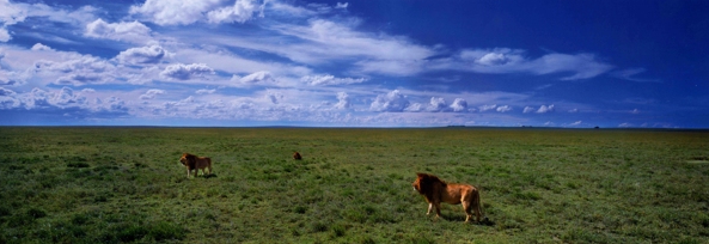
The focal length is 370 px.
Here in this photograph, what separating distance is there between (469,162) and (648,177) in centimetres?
984

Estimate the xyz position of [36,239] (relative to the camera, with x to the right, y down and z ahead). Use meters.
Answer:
(-6.43, 2.38, 7.53)

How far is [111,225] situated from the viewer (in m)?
8.51

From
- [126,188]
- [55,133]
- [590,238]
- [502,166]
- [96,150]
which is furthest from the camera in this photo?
[55,133]

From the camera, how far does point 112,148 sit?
113 ft

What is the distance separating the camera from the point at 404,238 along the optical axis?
320 inches

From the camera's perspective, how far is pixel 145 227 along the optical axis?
8.26m

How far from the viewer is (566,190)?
14.7 meters

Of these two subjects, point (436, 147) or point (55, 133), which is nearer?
point (436, 147)

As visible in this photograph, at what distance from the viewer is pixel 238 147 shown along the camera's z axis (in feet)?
127

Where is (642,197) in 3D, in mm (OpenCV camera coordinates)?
(10229, 2697, 13171)

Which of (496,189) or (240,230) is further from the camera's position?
(496,189)

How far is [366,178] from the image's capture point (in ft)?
55.3

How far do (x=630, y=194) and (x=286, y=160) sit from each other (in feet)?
59.9

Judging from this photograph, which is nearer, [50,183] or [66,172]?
[50,183]

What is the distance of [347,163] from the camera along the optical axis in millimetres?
24500

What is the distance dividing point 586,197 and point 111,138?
198 ft

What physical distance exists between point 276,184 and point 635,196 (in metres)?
13.4

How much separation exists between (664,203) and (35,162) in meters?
30.0

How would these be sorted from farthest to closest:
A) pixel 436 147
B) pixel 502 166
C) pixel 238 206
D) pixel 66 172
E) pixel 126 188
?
pixel 436 147
pixel 502 166
pixel 66 172
pixel 126 188
pixel 238 206

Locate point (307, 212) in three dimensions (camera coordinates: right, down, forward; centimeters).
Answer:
(-132, 255, 1051)

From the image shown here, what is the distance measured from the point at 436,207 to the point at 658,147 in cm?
4586

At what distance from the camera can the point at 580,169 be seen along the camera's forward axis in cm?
2185
